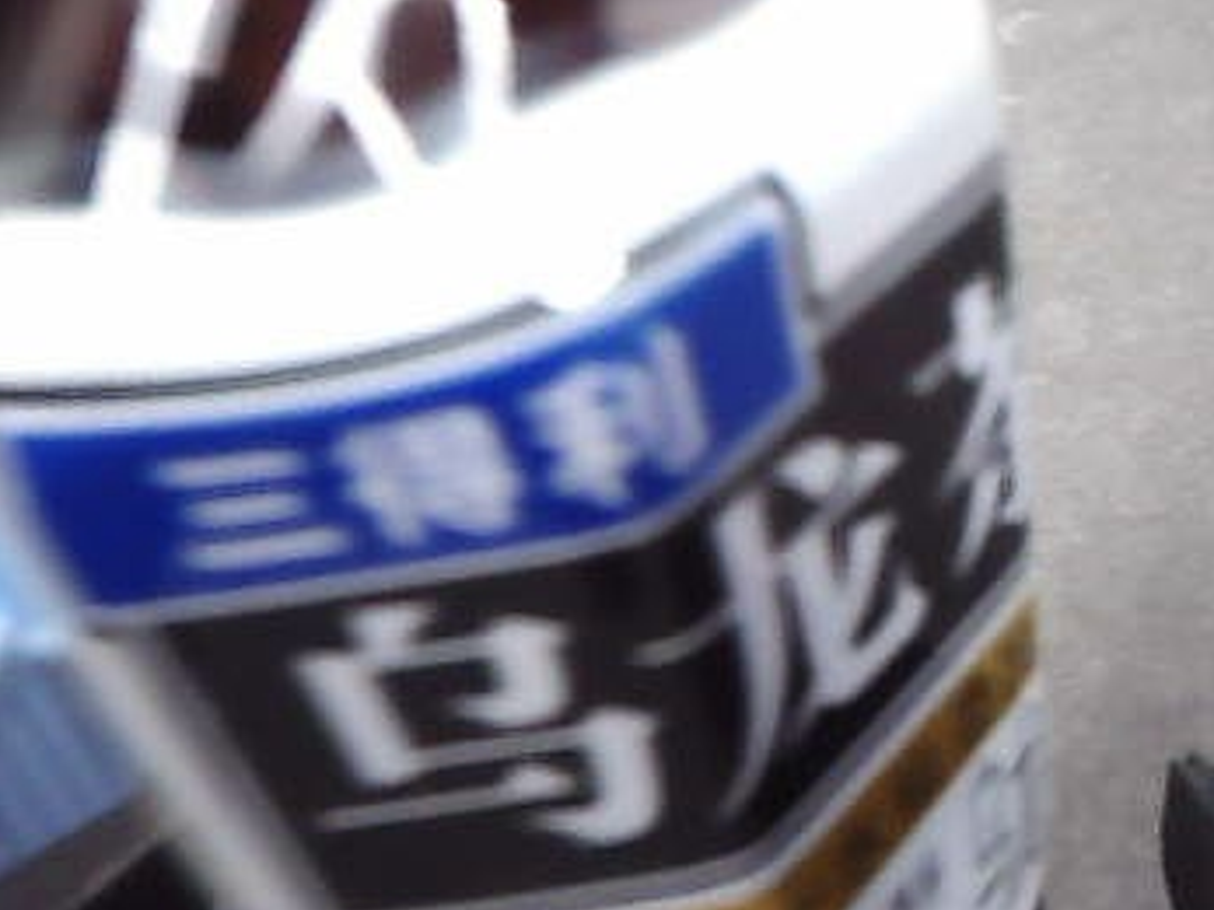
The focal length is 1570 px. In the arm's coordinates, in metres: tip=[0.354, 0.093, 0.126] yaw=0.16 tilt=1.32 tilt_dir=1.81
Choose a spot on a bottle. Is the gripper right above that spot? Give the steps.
Bottle: pixel (561, 512)
Going straight down, the gripper lands at: (701, 815)
Gap right in the image ~ 0.010 m (measured in the arm's xy plane; from this camera angle, the point appears left of the landing spot)
Gap up in the image ~ -0.039 m (measured in the arm's xy plane; from this camera angle, the point appears above the landing spot)
Image right, in the arm's axes = (cos(yaw), sin(yaw)) = (cos(0.16), sin(0.16)) = (0.987, 0.159)
Image up, in the arm's axes = (-sin(yaw), cos(yaw)) = (-0.159, 0.987)
Move = gap right * image right + gap up * image up = 0.010 * (0.987, 0.159) + (-0.039) * (-0.159, 0.987) = (0.016, -0.037) m
Target = tip + move = (0.354, 0.093) + (0.016, -0.037) = (0.370, 0.056) m
Distance to move = sqrt(0.016**2 + (-0.037)**2) = 0.040 m
Lined up (within 0.02 m)? 0.040 >= 0.02, so no
